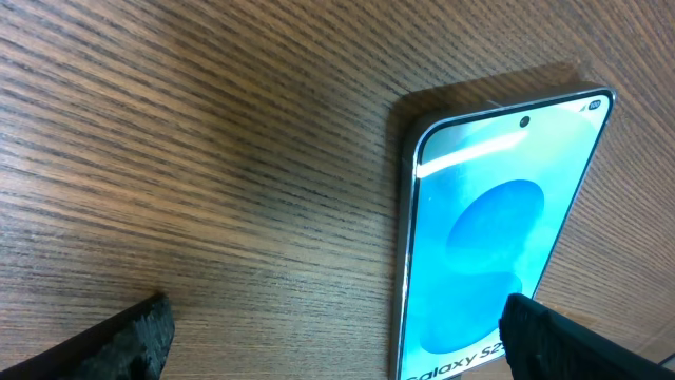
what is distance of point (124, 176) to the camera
About 0.075 m from the camera.

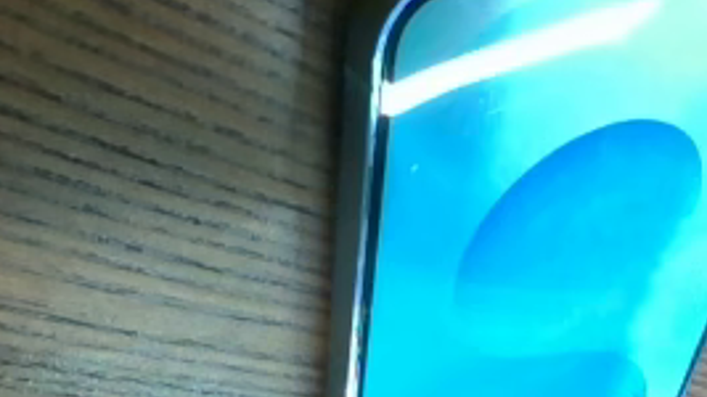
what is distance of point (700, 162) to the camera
About 0.132 m from the camera.

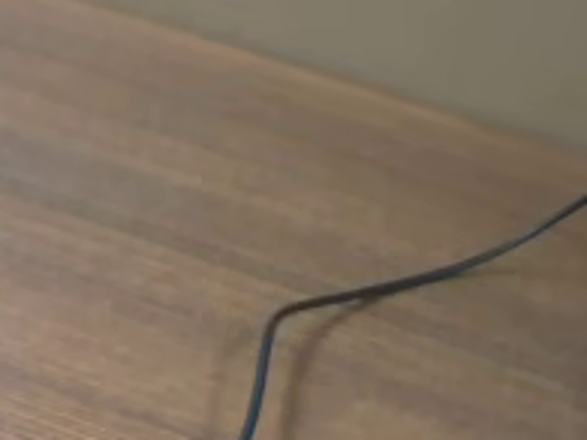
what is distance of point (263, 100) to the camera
About 0.582 m from the camera.

